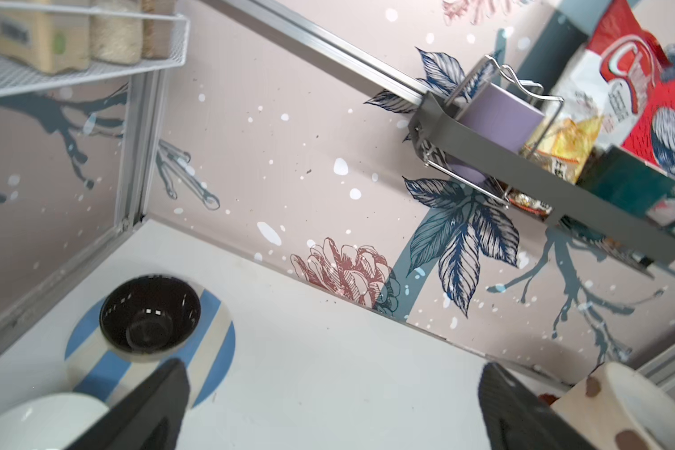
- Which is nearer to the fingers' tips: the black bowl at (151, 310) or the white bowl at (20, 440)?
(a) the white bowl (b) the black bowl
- a
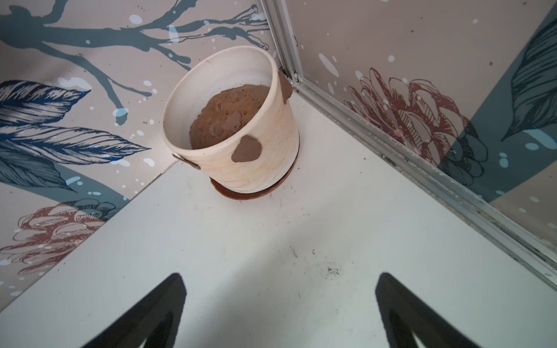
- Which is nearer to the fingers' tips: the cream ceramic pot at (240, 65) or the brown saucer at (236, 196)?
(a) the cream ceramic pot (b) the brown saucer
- b
